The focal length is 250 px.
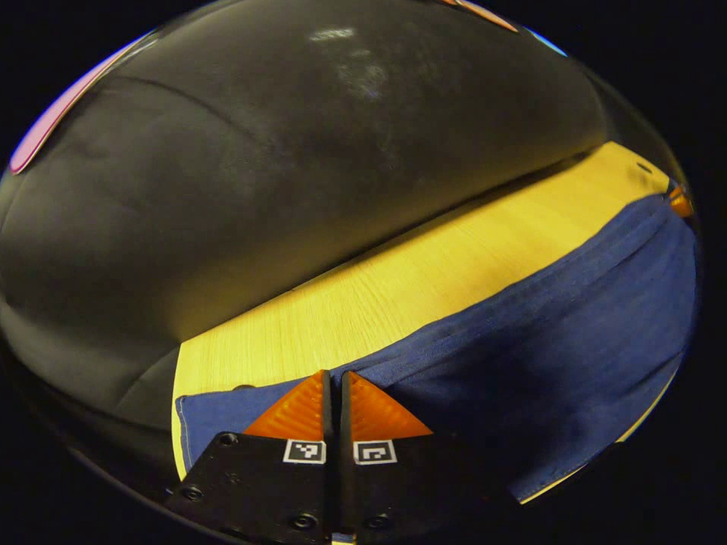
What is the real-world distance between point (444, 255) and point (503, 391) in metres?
0.142

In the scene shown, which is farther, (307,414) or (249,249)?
(249,249)

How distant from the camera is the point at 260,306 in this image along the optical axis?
0.815 feet

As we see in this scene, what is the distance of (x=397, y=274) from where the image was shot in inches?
8.61

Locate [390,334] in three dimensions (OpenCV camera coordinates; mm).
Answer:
(21, 53, 178)

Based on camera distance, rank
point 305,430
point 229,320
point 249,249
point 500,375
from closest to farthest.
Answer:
1. point 305,430
2. point 500,375
3. point 249,249
4. point 229,320

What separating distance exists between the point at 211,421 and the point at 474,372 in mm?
217

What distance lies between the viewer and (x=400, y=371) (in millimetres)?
144

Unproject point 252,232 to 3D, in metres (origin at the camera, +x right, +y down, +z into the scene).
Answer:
(-0.082, -0.035, 0.165)

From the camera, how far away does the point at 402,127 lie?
0.140m

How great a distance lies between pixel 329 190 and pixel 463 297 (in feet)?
0.448

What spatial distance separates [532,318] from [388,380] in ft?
0.372

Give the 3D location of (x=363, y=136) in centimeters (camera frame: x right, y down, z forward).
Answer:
(0.2, -10.2, 13.7)

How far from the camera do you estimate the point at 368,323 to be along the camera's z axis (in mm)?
193

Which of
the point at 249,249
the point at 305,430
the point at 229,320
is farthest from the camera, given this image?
the point at 229,320

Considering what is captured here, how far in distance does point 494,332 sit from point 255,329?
22.0 cm

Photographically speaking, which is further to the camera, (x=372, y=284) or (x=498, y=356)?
(x=372, y=284)

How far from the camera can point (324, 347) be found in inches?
7.47

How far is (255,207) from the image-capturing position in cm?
15.0

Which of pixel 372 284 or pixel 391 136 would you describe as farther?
pixel 372 284

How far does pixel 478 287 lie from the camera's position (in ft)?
0.589

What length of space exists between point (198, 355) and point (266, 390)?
0.468ft

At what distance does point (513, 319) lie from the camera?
0.146 metres
